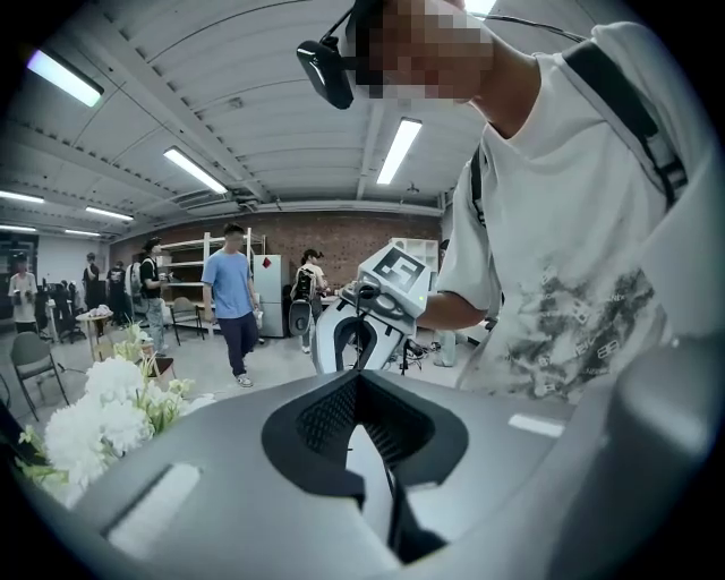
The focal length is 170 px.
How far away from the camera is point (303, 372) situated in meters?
2.09

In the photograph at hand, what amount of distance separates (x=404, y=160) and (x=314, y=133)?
4.638ft

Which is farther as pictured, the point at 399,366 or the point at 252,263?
the point at 252,263

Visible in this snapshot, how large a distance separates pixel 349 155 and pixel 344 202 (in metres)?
1.03

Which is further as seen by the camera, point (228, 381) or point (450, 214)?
point (450, 214)

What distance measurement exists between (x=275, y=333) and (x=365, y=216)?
3.07 meters

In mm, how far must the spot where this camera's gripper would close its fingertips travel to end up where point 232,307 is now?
1865

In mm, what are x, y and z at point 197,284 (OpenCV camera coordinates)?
(-3288, -18, 2767)

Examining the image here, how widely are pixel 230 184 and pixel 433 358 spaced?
4.69 metres

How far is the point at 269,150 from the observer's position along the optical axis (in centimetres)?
189.6

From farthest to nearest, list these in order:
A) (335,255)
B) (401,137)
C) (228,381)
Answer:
(335,255)
(228,381)
(401,137)

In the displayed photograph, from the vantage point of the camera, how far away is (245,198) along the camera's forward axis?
9.708 feet

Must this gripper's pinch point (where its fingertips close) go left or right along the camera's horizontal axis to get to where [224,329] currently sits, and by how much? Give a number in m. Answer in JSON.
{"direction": "left", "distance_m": 1.371}

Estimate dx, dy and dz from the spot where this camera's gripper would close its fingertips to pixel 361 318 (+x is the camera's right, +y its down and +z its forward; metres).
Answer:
(-0.002, -0.014, 0.090)

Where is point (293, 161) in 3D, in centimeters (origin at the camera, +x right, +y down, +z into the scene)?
(-98.9, -197.2, 225.3)

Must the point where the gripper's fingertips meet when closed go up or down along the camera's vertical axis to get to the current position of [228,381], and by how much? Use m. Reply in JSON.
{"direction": "down", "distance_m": 1.136}

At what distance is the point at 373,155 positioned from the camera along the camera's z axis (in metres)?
2.19

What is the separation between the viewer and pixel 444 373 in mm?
1911

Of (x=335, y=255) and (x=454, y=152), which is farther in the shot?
(x=335, y=255)

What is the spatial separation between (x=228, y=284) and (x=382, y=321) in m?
1.77

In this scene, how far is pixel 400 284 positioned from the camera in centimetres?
20.4

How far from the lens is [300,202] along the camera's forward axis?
10.170 ft

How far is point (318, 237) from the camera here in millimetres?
3571

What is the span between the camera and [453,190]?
300.5 centimetres

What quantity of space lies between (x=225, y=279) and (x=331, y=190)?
284.9 centimetres

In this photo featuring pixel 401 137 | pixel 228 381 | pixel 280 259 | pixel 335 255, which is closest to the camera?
pixel 401 137

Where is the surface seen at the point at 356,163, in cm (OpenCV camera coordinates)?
(-0.4, -196.8, 239.4)
